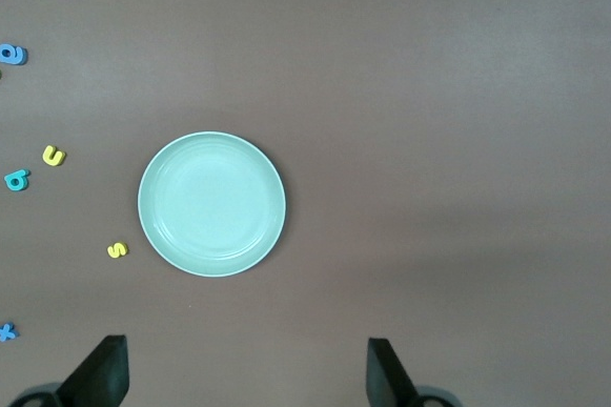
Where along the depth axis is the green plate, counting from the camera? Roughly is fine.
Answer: 57 cm.
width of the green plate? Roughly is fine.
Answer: 20 cm.
